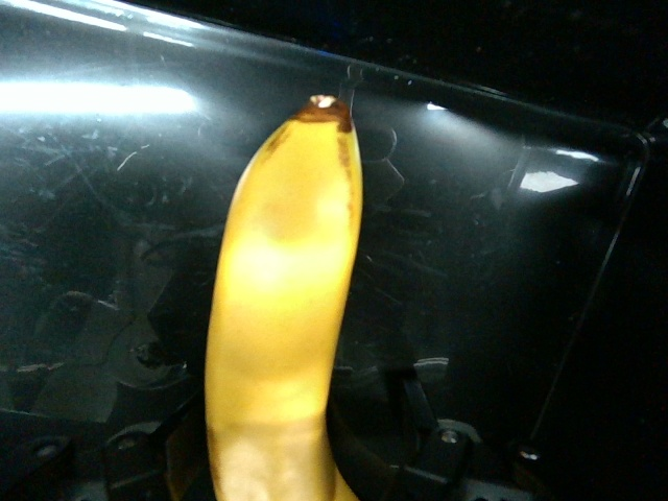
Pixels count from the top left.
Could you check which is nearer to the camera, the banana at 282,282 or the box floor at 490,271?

It's the banana.

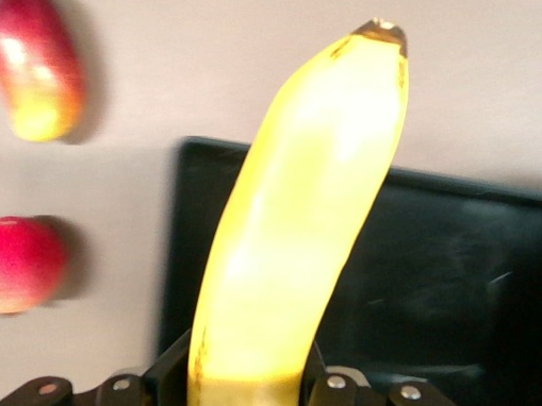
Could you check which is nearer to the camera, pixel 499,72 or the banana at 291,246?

It's the banana at 291,246.

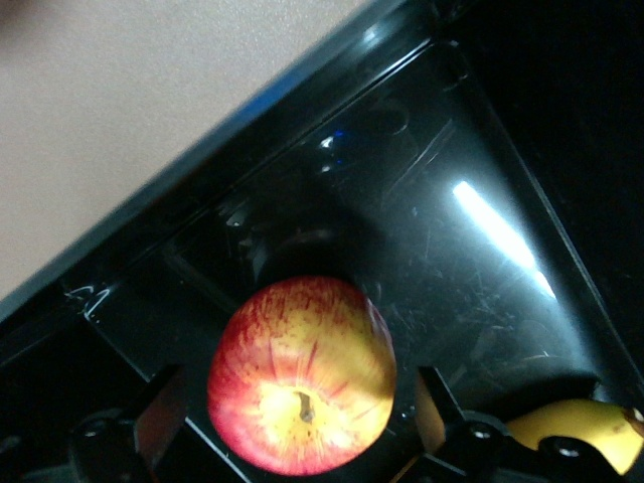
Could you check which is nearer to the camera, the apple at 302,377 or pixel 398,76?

It's the apple at 302,377.

